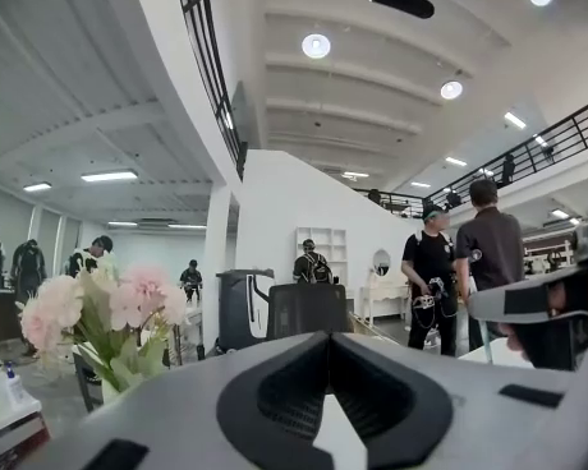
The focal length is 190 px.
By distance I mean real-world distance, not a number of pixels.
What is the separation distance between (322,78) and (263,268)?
5572mm

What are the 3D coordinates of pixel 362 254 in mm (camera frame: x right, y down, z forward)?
(1460, 431, 3946)

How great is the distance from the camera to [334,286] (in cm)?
118.4

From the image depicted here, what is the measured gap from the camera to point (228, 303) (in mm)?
2317

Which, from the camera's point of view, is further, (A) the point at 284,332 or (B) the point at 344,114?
(B) the point at 344,114

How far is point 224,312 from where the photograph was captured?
2.314 metres

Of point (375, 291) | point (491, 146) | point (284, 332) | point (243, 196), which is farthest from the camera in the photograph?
point (491, 146)

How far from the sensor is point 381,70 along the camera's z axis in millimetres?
4179

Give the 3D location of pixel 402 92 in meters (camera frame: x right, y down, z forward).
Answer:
(3.264, -4.624, 4.704)

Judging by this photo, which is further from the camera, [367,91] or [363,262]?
[367,91]

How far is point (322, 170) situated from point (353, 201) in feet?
18.234

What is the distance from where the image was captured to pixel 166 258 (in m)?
5.800

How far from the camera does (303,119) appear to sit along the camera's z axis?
20.935ft

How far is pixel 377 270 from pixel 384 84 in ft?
18.158

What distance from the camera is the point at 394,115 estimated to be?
18.724 ft

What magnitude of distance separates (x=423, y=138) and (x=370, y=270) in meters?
6.234

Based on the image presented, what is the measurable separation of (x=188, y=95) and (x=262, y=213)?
263.8 centimetres

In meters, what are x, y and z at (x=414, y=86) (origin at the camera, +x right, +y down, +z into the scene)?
(3.551, -4.711, 4.356)

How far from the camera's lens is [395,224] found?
13.999ft

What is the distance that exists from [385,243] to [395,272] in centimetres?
73.3

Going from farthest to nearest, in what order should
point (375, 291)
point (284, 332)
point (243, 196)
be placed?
point (243, 196), point (375, 291), point (284, 332)

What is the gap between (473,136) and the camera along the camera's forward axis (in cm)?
425.5

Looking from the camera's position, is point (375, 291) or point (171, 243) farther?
point (171, 243)
